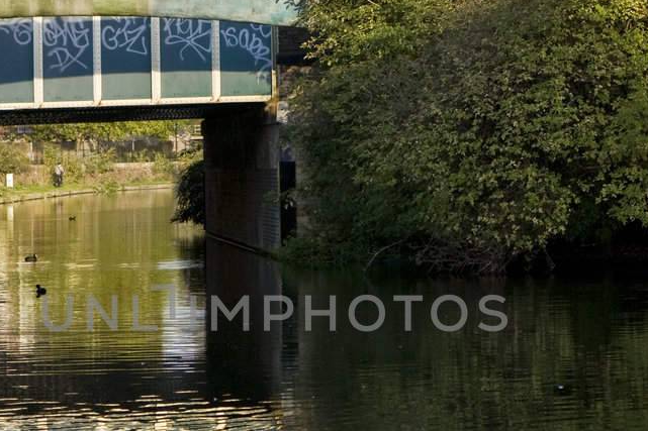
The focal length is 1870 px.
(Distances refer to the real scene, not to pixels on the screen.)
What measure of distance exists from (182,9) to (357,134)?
4254mm

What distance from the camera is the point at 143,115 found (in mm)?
46541

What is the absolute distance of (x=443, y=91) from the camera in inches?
1277

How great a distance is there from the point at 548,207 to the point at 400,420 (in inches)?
695

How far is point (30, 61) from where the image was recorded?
4099 centimetres

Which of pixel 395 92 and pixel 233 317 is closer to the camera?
pixel 233 317

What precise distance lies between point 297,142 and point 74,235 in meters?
14.8

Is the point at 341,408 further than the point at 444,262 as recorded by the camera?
No

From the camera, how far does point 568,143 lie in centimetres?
3182

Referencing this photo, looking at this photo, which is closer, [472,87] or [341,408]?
[341,408]

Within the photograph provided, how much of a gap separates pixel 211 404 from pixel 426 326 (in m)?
8.11

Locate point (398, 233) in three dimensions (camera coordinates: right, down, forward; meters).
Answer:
(1.47, 0.36, 36.80)

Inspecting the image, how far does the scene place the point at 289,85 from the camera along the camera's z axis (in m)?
40.7

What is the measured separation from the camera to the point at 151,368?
64.1ft

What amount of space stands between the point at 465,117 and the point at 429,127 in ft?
2.43

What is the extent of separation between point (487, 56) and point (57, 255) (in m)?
13.8

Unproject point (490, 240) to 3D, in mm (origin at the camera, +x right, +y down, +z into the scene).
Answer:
(2998, 458, 33774)

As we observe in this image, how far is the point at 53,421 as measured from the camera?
50.9 feet

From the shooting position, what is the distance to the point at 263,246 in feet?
142

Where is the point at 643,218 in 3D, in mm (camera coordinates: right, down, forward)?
(5556, 58, 32771)

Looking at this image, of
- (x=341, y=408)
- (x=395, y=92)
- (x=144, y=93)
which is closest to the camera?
(x=341, y=408)

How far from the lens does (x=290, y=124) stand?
39138mm

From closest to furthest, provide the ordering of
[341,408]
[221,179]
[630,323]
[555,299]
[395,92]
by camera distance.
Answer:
[341,408]
[630,323]
[555,299]
[395,92]
[221,179]
